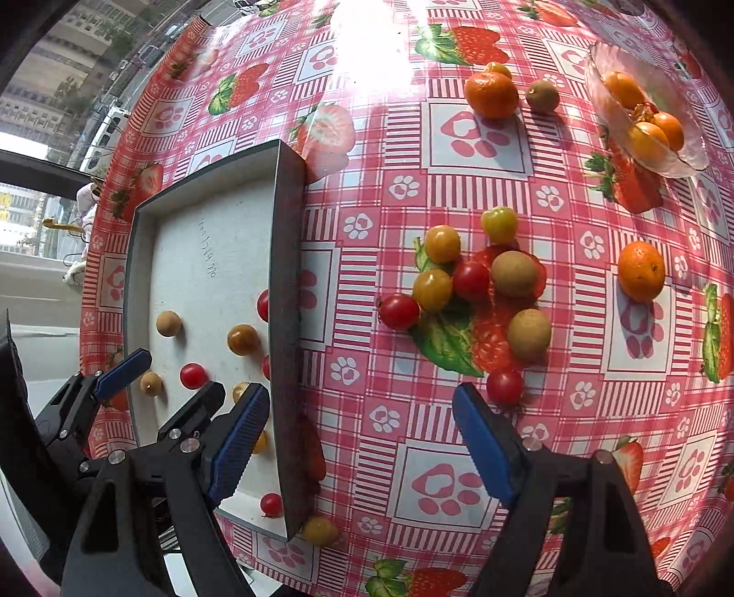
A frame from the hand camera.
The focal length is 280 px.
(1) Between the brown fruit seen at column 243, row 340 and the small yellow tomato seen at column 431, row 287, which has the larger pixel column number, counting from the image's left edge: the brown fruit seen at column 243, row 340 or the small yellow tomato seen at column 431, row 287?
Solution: The small yellow tomato
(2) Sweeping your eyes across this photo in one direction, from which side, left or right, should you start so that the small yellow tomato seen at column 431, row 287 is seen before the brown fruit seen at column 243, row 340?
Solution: Right
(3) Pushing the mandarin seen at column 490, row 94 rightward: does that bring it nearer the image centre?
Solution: No
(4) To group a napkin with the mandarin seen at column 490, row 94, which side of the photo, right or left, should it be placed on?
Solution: Right
